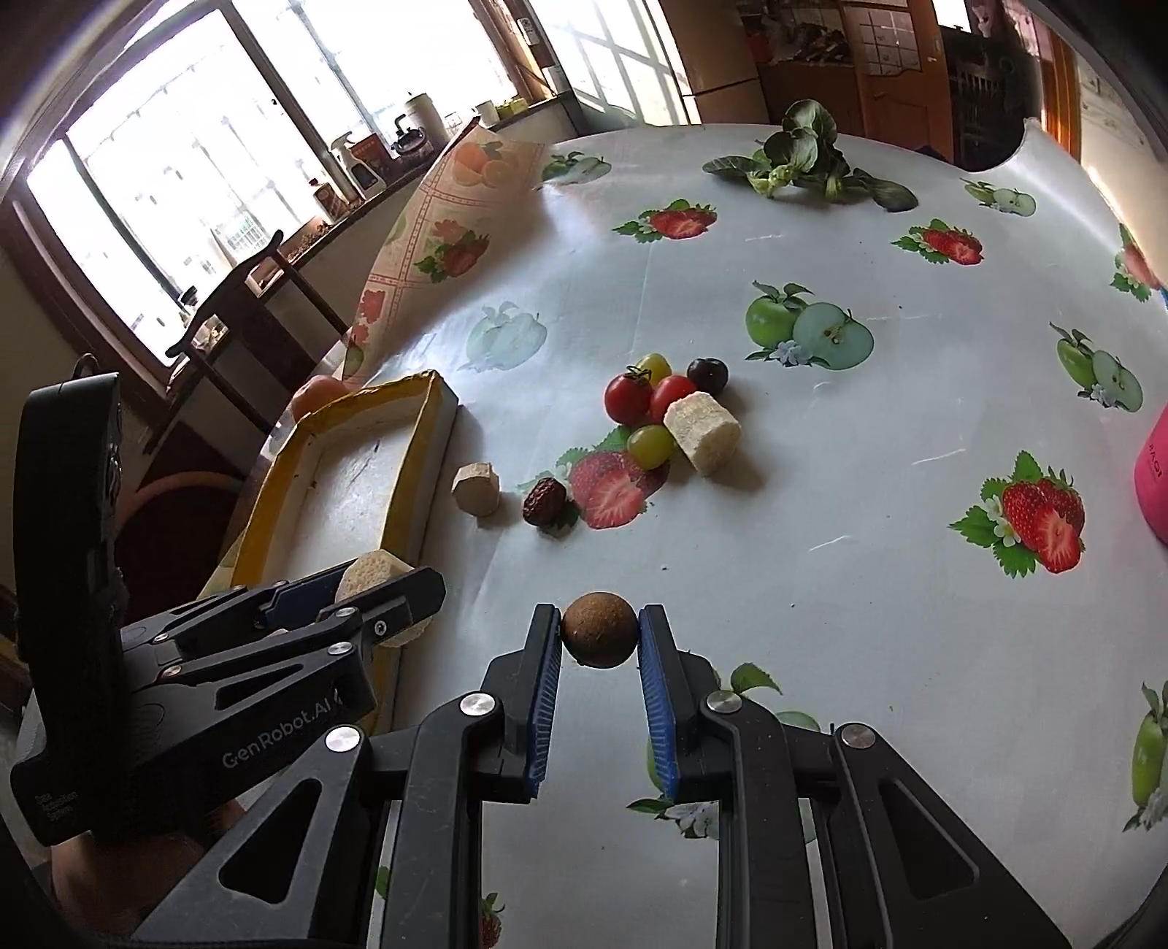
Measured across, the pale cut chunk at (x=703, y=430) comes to 3 centimeters.
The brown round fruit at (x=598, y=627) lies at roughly 12 centimeters from the camera.
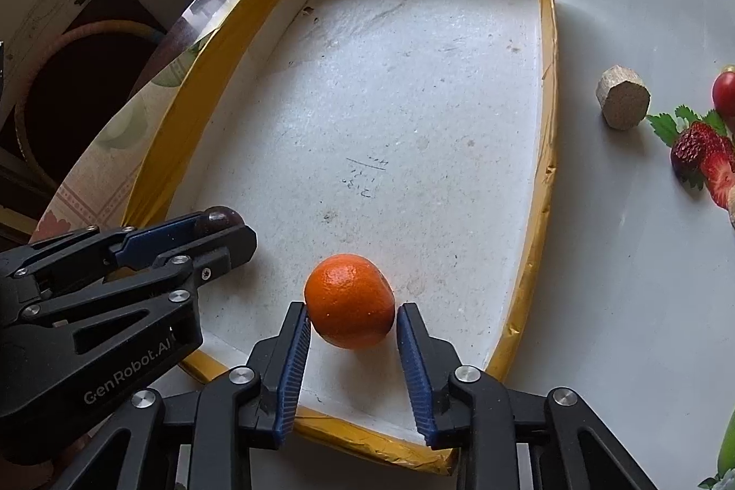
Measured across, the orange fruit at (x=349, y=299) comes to 3 centimeters.
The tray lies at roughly 17 centimeters from the camera.
